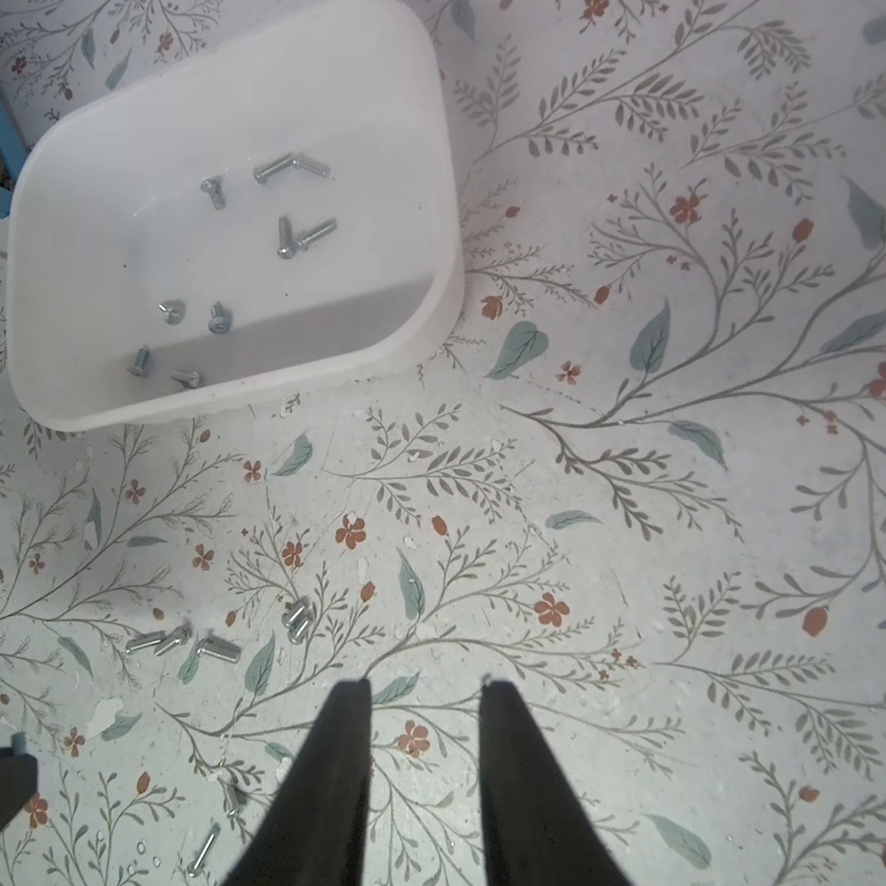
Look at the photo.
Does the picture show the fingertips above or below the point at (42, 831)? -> The fingertips appear above the point at (42, 831) in the picture.
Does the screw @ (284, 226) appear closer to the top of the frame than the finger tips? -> Yes.
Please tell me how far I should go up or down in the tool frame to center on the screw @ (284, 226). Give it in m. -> It's 0.042 meters up.
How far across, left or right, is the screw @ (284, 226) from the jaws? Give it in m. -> 0.082 meters left or so.
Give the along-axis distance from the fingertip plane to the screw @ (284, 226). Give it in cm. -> 25.7 centimeters in the pointing direction.
